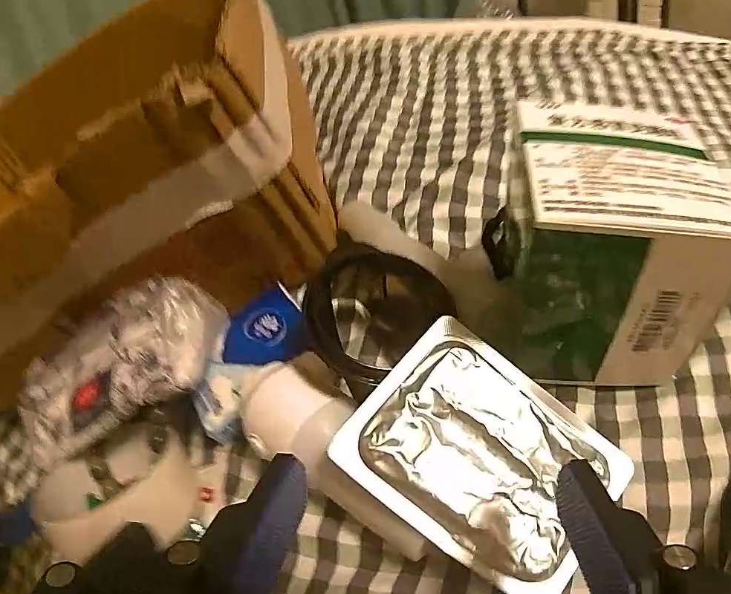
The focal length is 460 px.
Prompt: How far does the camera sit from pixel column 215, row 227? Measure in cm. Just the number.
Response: 20.5

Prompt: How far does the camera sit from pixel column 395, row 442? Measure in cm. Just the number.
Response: 14.5

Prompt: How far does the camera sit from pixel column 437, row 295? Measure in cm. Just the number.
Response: 18.7

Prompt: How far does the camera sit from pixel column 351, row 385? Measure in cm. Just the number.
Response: 17.0

